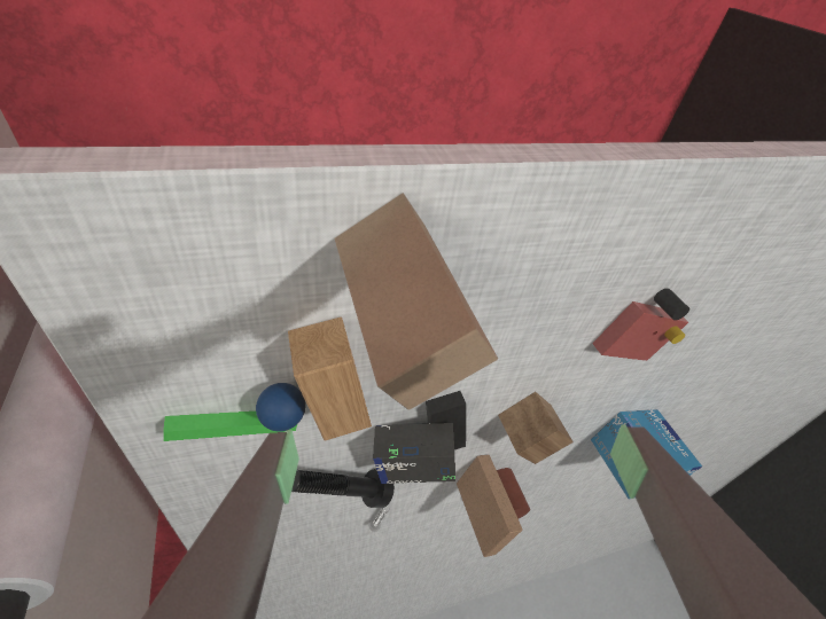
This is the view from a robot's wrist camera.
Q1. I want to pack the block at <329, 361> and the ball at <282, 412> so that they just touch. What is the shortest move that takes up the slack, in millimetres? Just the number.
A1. 5

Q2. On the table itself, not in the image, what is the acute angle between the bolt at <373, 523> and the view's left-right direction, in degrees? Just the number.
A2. 68

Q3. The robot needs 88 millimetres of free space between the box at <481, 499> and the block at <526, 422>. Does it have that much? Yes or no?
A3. No.

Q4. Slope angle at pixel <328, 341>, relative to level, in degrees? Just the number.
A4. 90

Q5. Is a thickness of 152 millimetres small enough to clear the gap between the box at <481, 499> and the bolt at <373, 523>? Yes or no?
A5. No.

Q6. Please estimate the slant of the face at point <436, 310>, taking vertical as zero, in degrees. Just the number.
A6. 0

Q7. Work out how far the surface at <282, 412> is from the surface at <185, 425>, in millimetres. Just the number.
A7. 77

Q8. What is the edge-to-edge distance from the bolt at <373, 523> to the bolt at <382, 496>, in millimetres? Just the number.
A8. 73

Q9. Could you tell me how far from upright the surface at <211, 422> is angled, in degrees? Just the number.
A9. 2

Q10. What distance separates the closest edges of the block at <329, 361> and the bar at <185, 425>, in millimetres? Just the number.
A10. 20

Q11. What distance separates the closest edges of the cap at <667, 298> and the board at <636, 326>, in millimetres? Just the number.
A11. 5

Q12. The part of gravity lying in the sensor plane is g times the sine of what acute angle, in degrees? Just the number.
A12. 48

